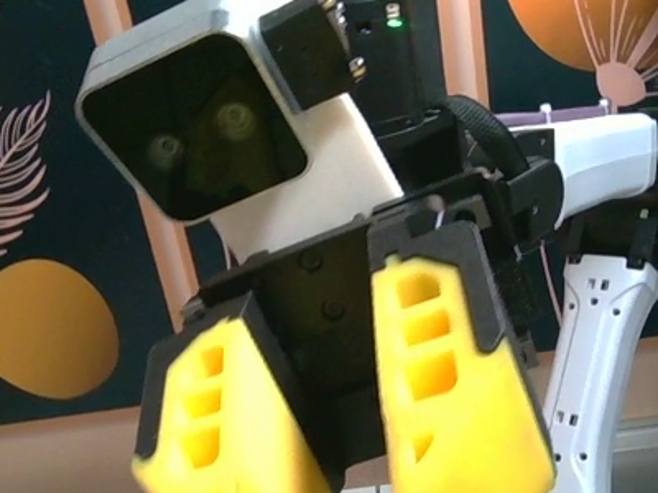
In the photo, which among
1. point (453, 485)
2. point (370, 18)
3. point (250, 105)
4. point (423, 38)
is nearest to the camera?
point (453, 485)

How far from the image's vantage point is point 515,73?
2.226 ft

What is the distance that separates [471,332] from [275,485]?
5.2 centimetres

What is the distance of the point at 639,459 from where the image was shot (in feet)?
2.30

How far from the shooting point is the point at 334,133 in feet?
0.56

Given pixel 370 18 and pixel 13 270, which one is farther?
pixel 13 270

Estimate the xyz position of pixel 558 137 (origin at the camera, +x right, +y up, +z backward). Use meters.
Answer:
(0.126, 0.060, -0.357)

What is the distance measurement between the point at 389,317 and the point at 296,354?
57mm

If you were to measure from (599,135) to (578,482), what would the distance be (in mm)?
236

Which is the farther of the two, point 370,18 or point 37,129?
point 37,129

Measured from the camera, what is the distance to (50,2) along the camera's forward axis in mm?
687

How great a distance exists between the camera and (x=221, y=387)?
14.1 cm

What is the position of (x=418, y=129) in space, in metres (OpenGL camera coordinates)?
(0.034, 0.043, -0.246)

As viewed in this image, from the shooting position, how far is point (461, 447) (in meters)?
0.11

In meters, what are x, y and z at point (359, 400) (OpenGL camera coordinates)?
(0.009, -0.044, -0.183)

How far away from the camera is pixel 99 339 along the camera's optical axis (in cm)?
79.1

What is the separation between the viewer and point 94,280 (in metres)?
0.77

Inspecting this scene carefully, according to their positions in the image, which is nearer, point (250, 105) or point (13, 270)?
point (250, 105)

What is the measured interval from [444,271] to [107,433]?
0.78 metres

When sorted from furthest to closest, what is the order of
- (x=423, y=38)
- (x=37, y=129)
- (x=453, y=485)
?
(x=37, y=129) → (x=423, y=38) → (x=453, y=485)

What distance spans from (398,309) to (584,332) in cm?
37.7

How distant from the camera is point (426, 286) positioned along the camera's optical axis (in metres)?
0.14

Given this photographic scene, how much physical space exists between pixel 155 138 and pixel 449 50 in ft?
1.87
